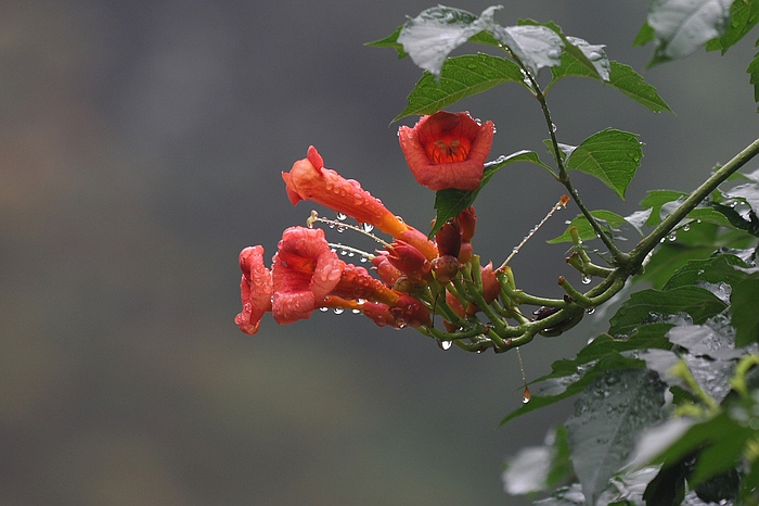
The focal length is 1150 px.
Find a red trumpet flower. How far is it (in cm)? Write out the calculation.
Position in the image: (447, 150)
Edge pixels: (401, 149), (489, 150)
Size in pixels = sqrt((489 - 401)**2 + (150 - 149)**2) = 88 px
Physical size ~ 3.8 cm
Depth = focal length * physical size / size in pixels = 1150 * 3.8 / 88 = 49.7 cm
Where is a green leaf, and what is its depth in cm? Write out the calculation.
Position in the image: (571, 382)
Edge pixels: (501, 420), (635, 358)
Size in pixels = sqrt((635 - 501)**2 + (420 - 358)**2) = 148 px
Physical size ~ 5.5 cm
Depth = focal length * physical size / size in pixels = 1150 * 5.5 / 148 = 42.7 cm
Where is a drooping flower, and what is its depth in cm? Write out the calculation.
Position in the image: (348, 200)
Edge pixels: (291, 168), (436, 250)
Size in pixels = sqrt((436 - 291)**2 + (250 - 168)**2) = 167 px
Physical size ~ 7.6 cm
Depth = focal length * physical size / size in pixels = 1150 * 7.6 / 167 = 52.3 cm
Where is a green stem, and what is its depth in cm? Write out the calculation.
Position in the image: (564, 169)
Edge pixels: (512, 54), (618, 263)
Size in pixels = sqrt((618 - 512)**2 + (263 - 54)**2) = 234 px
Physical size ~ 9.9 cm
Depth = focal length * physical size / size in pixels = 1150 * 9.9 / 234 = 48.7 cm
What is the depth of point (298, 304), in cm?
49.1
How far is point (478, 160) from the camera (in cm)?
48.6
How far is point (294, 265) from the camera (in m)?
0.507
